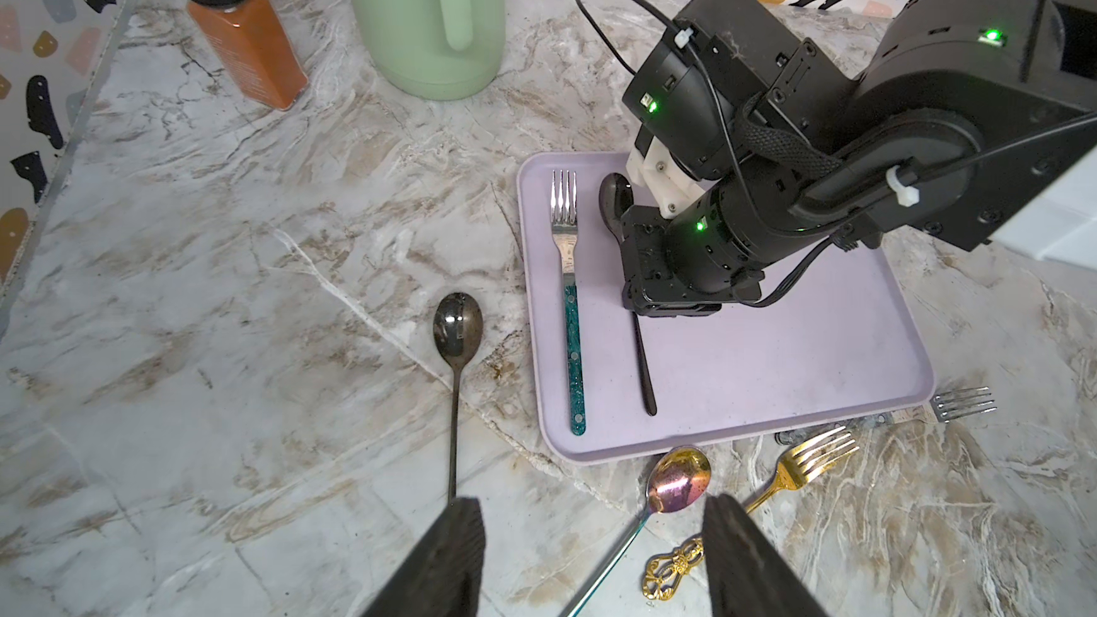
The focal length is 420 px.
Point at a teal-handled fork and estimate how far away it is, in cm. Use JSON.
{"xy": [564, 229], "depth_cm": 38.5}
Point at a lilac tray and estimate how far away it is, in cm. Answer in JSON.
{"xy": [821, 358], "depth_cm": 39.4}
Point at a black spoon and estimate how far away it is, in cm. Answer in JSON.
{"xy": [615, 197], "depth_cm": 37.9}
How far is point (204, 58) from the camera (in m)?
0.382
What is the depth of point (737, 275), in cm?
25.2
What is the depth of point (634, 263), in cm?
27.6
